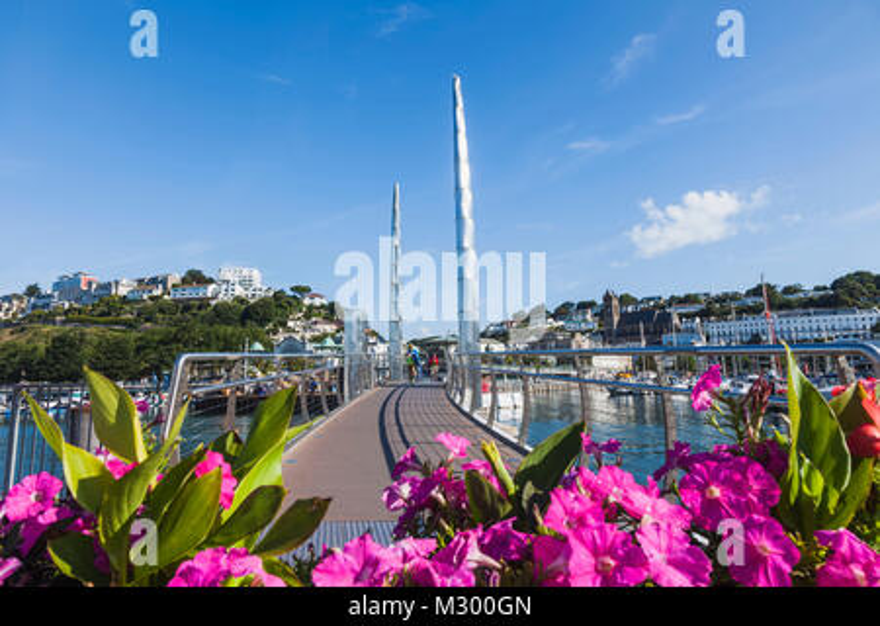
Which is the more faraway one, the surface at x=558, y=450 or the pink blossom cluster seen at x=223, y=570?
The surface at x=558, y=450

Distance between the pink blossom cluster seen at x=223, y=570 and the green leaf seen at x=818, y=431 please
29.5 in

What's the as-the-crow-flies distance from the surface at x=759, y=535 to the surface at x=714, y=507?
2.4 in

If I'm looking through this camera, how far away is the green leaf seen at x=818, y=431?
28.8 in

What's the extra depth of the surface at x=439, y=527 beyond the surface at x=759, y=535?
5.4 in

What depth would a depth sensor at the camera report for the surface at x=714, y=507?
27.5 in

How far is the surface at x=439, y=527 from the surface at x=558, y=450?
7.6 in

